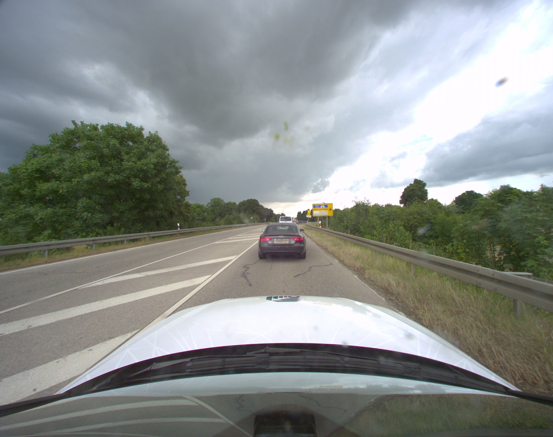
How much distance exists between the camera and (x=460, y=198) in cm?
6048

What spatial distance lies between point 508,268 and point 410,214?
755 inches

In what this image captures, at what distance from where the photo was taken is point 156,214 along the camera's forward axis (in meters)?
17.5

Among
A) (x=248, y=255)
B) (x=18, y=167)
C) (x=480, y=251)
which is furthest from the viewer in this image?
(x=18, y=167)

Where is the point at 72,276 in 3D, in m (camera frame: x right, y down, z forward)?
(-5.80, 1.63, 5.78)

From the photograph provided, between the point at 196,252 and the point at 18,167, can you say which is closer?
the point at 196,252

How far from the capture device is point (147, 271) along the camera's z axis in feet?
20.3

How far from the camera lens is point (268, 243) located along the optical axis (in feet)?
23.4

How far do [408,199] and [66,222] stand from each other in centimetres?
3744

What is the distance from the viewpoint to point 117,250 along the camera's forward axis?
10778mm

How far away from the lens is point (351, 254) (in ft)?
25.0

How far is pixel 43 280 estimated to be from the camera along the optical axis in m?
5.43

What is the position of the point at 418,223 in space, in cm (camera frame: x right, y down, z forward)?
(1356, 63, 2030)

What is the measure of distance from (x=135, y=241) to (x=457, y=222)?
16.2 meters

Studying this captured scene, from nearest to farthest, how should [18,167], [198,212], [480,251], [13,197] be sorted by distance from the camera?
[480,251]
[13,197]
[18,167]
[198,212]

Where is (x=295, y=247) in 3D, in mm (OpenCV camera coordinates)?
(508, 1020, 7039)

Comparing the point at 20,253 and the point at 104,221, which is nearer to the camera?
the point at 20,253

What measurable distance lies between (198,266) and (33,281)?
12.9ft

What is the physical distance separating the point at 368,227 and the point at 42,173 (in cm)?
2107

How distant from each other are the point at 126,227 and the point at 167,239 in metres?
2.90

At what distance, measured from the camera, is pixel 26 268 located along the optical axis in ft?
22.6

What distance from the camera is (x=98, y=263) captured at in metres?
7.37

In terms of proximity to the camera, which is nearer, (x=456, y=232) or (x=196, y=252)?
(x=456, y=232)
